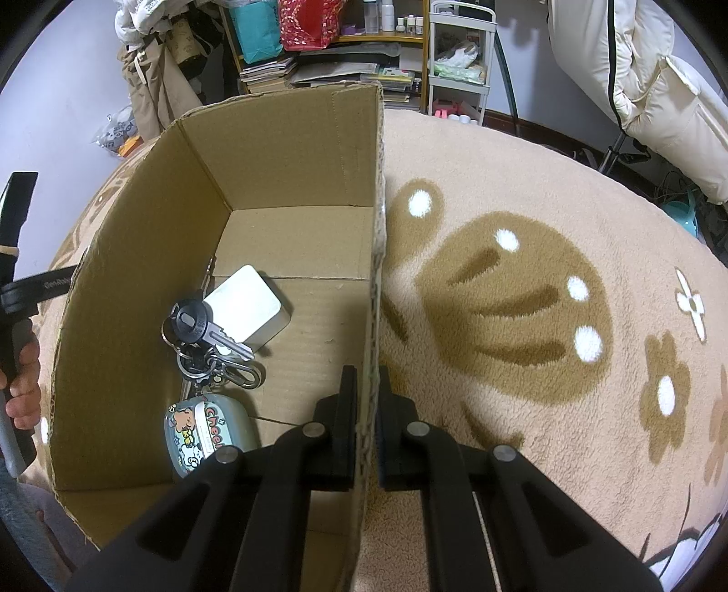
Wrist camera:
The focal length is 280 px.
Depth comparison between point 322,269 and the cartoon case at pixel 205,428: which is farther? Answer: Point 322,269.
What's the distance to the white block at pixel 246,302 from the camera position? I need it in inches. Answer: Around 6.7 inches.
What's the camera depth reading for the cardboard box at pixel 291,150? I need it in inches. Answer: Around 6.7 inches.
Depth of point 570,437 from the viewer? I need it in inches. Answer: Around 5.3 inches.
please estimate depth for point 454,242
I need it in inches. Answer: Around 8.2 inches.
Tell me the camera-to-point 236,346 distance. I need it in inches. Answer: Around 6.2 inches.
